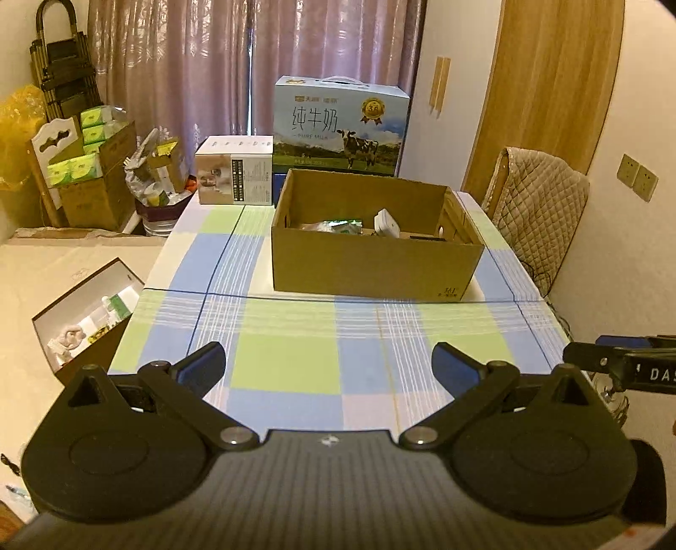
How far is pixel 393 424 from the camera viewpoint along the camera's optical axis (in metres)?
0.35

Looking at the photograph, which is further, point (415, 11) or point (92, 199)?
point (415, 11)

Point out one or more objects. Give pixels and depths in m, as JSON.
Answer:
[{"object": "small white box", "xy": [235, 176], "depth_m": 0.660}, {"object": "table", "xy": [296, 339], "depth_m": 0.450}, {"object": "milk carton", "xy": [340, 123], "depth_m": 0.584}, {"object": "open cardboard box", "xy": [372, 262], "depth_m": 0.471}]

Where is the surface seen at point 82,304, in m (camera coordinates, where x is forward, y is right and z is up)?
(0.683, -0.697, -0.101)

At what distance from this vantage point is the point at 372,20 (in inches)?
45.53

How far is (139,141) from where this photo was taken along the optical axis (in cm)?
144.9

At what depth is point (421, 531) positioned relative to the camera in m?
0.04

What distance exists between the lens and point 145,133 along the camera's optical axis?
1485 mm

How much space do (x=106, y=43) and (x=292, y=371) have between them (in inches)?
79.70

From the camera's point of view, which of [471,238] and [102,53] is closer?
[471,238]

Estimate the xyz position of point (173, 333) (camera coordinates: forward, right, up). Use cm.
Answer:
(42.8, -23.6, -9.8)

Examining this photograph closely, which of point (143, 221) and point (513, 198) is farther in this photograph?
point (143, 221)

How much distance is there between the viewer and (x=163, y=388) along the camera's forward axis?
7.5cm

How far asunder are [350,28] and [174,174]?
3.480 ft

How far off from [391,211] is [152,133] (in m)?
1.07

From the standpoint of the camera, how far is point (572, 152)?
0.76 metres

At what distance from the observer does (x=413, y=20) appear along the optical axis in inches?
44.10

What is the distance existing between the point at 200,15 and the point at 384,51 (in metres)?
0.94
